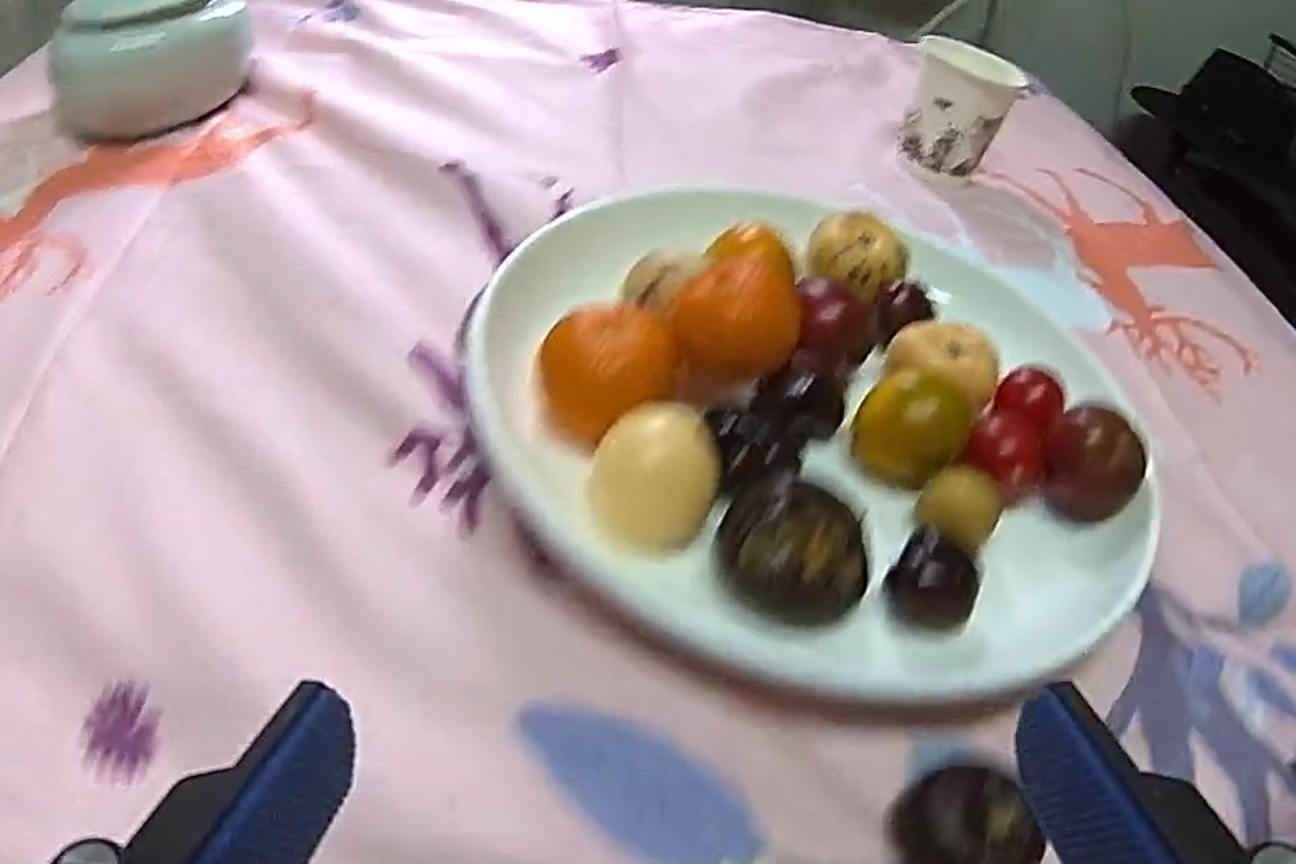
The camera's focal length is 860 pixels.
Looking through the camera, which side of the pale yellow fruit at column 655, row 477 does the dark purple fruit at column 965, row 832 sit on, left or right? right
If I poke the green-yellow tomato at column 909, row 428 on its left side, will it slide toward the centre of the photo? no
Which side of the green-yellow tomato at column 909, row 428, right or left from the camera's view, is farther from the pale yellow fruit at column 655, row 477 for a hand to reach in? right
